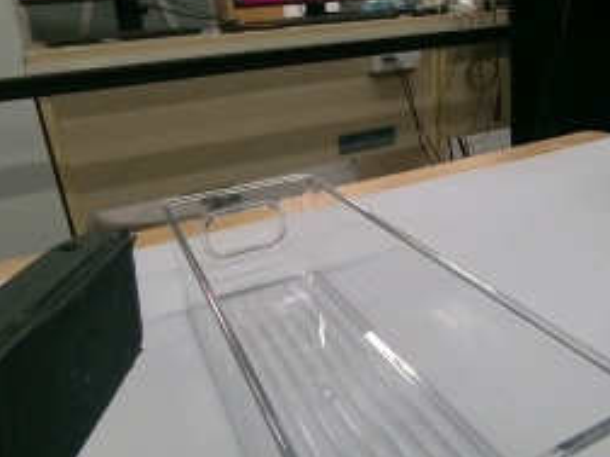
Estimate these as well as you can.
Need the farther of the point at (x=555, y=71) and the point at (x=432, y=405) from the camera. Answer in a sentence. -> The point at (x=555, y=71) is deeper.
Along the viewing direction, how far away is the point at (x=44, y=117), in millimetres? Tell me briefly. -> 1307 mm, roughly.
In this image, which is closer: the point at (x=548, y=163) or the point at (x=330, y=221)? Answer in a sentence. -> That would be the point at (x=330, y=221).
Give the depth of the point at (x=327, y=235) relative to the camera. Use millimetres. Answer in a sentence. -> Its depth is about 338 mm.
